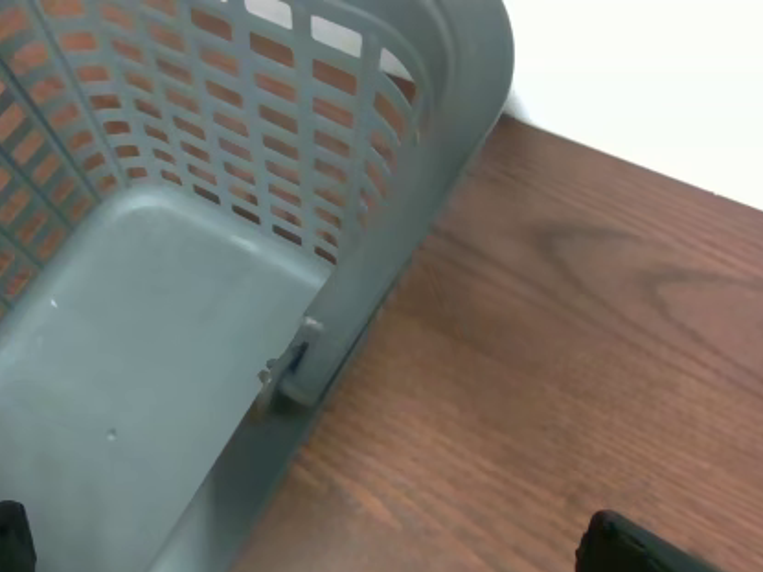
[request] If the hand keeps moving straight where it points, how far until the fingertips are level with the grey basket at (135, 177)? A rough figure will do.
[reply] 15 inches forward.
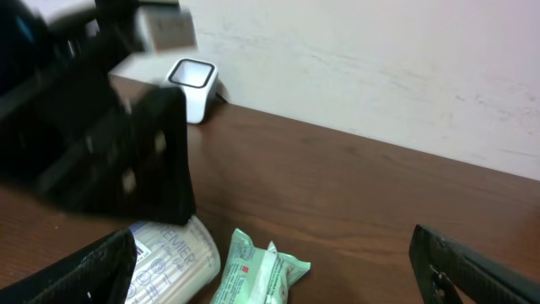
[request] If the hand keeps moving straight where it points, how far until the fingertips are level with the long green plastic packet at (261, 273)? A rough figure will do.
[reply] 4 inches forward.
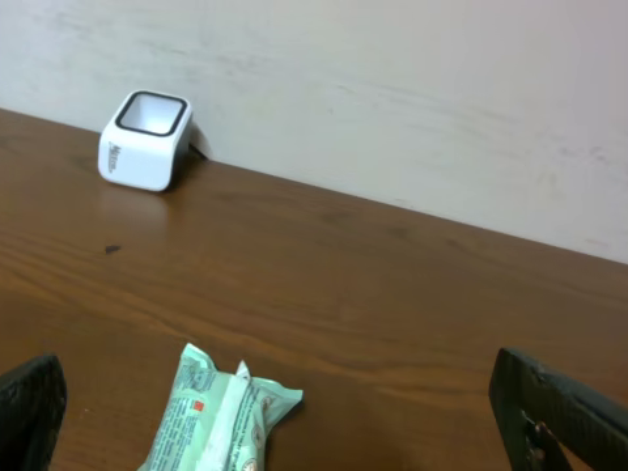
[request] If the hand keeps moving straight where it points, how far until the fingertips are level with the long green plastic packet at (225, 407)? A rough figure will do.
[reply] 4 inches forward.
